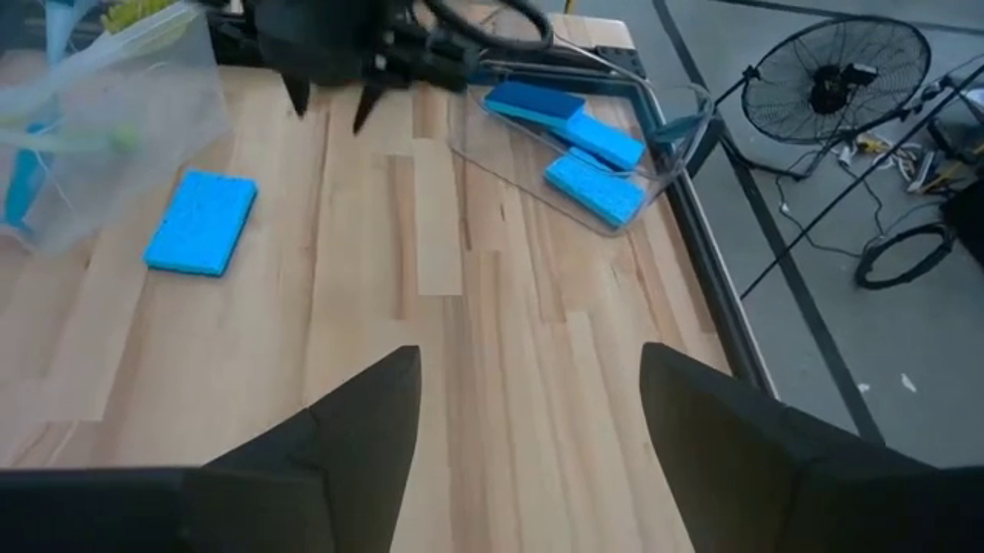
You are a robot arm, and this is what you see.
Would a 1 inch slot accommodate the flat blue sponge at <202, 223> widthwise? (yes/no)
No.
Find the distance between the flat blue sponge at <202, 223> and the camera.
Close to 44.2 centimetres.
